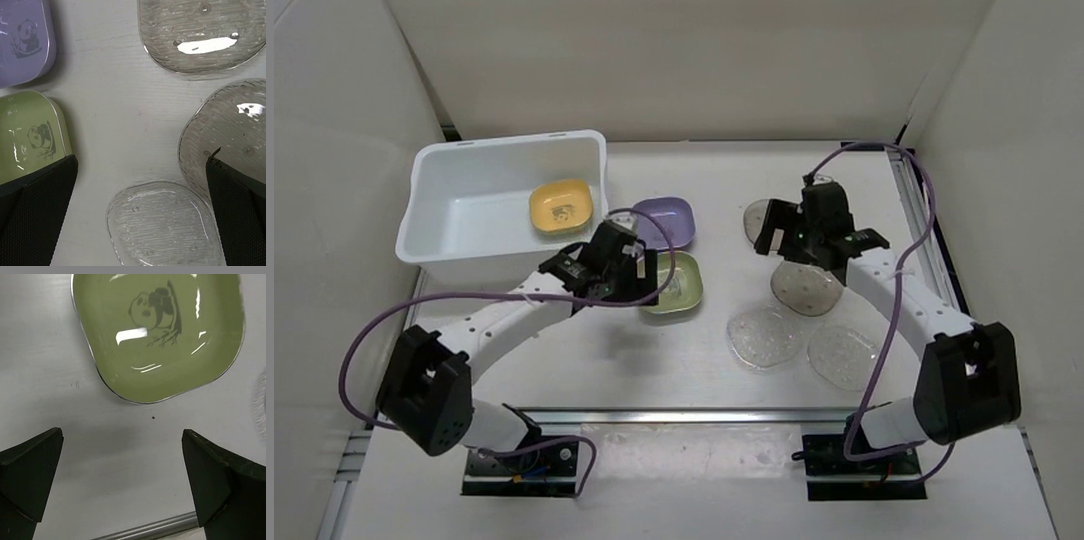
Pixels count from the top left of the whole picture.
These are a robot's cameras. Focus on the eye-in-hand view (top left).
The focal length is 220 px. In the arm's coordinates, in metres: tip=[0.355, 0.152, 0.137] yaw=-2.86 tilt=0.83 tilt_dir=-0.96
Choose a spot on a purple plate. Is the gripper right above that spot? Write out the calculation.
Purple plate: at (14, 38)
Spot straight below the gripper: (178, 139)
Offset right in the image ≈ -0.247 m
Offset up in the image ≈ 0.139 m
Image right, in the arm's axes = (cos(yaw), sin(yaw)) = (cos(-2.86), sin(-2.86)) = (-0.961, -0.278)
Image up, in the arm's axes = (-sin(yaw), cos(yaw)) = (0.278, -0.961)
Move = offset right × image right + offset up × image up = -0.247 × (-0.961, -0.278) + 0.139 × (0.278, -0.961) = (0.276, -0.065) m
Target = tip + move = (0.355, 0.152) + (0.276, -0.065) = (0.631, 0.087) m
Distance to move = √(0.276² + (-0.065)²) = 0.284 m
Lined up (within 0.02 m)? 0.284 ≥ 0.02, so no
